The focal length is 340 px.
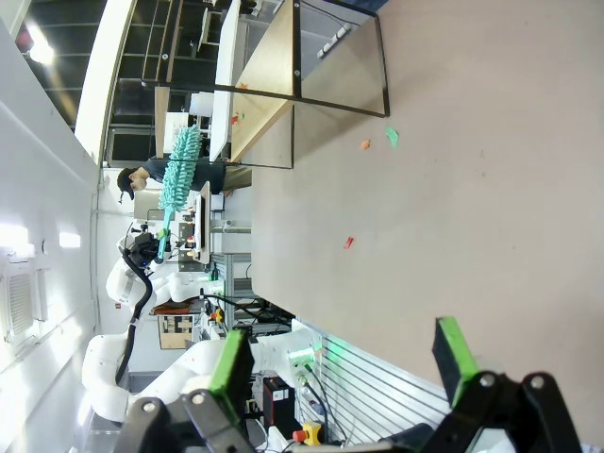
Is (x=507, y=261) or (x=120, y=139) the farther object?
(x=120, y=139)

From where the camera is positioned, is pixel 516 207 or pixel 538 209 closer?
pixel 538 209

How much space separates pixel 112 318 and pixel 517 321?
666.6 cm

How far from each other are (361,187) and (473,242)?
254mm

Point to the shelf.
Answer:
(269, 85)

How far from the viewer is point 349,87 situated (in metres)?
0.60

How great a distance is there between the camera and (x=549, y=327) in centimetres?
25.4

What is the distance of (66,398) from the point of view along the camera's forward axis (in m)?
3.15

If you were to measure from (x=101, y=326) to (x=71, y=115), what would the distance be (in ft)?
12.73

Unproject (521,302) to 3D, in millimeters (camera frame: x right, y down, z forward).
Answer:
(222, 71, 288)

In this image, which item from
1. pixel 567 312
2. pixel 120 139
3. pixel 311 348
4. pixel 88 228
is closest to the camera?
pixel 567 312

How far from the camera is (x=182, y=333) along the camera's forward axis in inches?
133.26

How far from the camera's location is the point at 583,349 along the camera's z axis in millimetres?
215

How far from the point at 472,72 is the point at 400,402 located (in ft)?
2.14

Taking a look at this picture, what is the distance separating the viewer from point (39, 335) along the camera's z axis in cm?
267.3

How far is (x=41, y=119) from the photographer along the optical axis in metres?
2.68

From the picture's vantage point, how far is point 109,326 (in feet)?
18.12

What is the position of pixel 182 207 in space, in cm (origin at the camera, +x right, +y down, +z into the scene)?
(-36.1, -7.7, 96.8)
